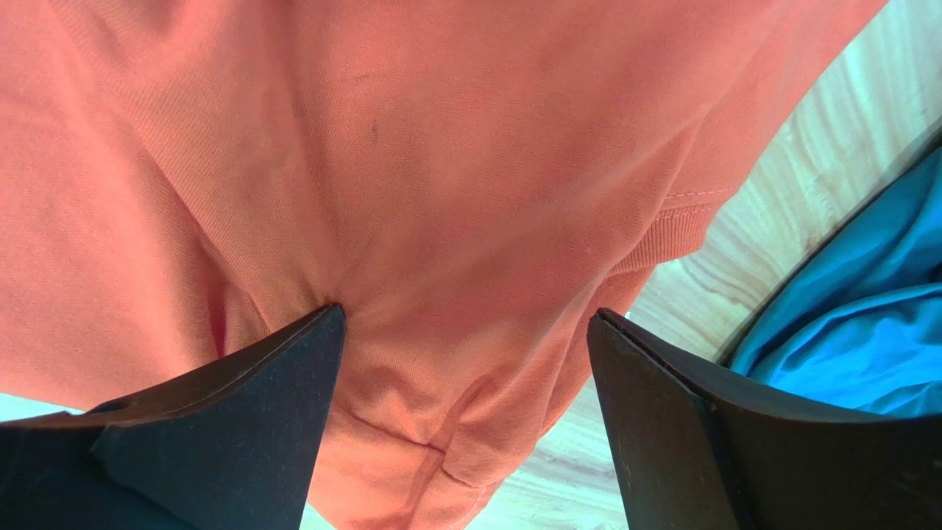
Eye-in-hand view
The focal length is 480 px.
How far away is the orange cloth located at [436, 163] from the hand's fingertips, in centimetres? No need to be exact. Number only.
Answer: 5
